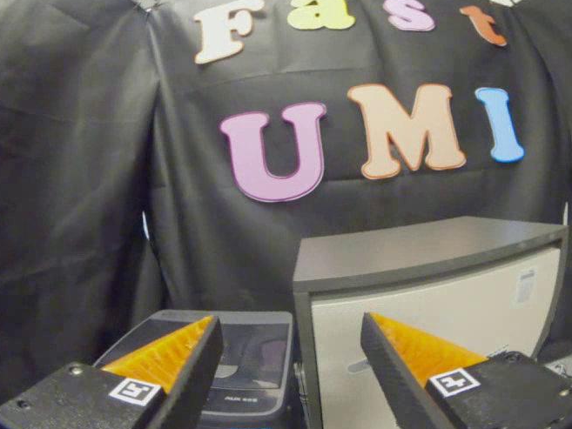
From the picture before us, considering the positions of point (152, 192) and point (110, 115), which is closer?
point (110, 115)

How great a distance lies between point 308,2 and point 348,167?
0.67 m

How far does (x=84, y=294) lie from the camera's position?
533 millimetres

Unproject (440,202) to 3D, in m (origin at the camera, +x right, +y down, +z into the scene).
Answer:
(0.442, -0.036, 0.732)

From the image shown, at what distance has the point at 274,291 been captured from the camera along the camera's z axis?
2.704 ft

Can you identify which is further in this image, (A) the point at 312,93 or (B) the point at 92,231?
(A) the point at 312,93

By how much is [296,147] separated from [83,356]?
2.804 ft

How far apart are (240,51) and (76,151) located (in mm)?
578

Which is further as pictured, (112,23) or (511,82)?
(511,82)

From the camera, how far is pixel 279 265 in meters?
0.81

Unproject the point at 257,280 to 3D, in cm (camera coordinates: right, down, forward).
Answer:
(-8.6, 22.6, 82.7)

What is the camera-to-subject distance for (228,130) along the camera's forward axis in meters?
0.78

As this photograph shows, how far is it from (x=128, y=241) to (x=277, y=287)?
0.46m

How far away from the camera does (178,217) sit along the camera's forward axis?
0.80 meters

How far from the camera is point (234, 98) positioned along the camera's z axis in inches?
29.87

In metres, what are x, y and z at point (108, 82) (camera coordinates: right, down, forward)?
(-0.515, -0.425, 0.615)

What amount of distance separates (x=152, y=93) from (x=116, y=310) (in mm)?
731

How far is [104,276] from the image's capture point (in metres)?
0.60

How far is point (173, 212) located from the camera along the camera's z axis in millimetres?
788

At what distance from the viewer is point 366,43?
0.69 meters

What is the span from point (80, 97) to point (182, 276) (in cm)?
65.5
